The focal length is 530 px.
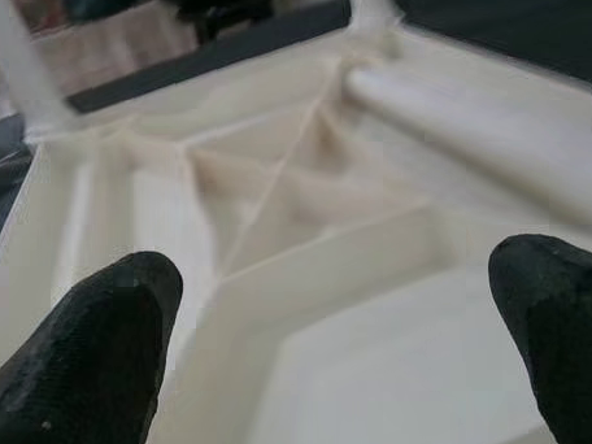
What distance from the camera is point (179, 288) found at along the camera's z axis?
0.326 feet

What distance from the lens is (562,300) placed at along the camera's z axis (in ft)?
0.251

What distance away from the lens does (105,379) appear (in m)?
0.071

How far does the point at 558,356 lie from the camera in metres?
0.078

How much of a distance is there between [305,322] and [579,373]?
0.496 feet

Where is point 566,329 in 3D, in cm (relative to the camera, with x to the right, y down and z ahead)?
(3.9, 1.5, 7.6)

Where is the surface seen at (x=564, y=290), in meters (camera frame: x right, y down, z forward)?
(0.039, 0.010, 0.077)

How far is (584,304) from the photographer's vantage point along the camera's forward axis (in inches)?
2.87

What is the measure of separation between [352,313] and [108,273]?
0.150 m

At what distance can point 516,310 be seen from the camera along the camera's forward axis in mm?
90

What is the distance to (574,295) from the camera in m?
0.075

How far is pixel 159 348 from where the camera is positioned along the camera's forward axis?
8.7 centimetres

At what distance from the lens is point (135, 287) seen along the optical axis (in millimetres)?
83

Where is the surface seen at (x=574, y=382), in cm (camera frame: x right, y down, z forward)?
(4.0, 2.3, 7.5)
